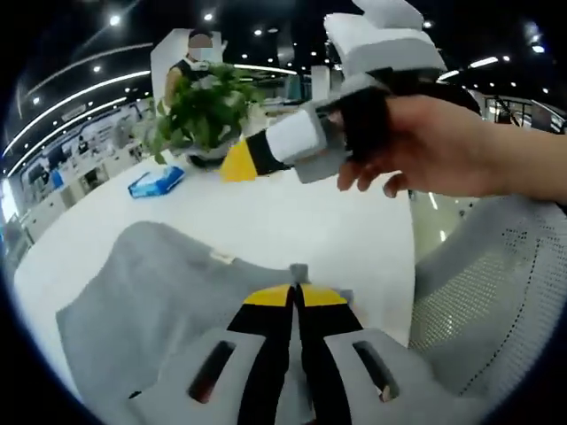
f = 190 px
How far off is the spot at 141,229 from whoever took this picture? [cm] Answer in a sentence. The distance from the camera to the spot at 141,229 is 21.8 cm.
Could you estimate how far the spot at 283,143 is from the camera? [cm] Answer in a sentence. The spot at 283,143 appears at a camera distance of 9.8 cm.
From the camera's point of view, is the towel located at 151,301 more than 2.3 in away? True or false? True
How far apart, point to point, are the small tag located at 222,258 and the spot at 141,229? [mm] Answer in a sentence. The vector from the small tag located at 222,258 to the spot at 141,229 has a length of 143 mm.
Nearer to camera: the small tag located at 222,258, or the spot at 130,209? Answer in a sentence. Between the small tag located at 222,258 and the spot at 130,209, the one more in the foreground is the small tag located at 222,258.
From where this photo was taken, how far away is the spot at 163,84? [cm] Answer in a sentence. From the viewpoint of this photo, the spot at 163,84 is 236.0 cm away.
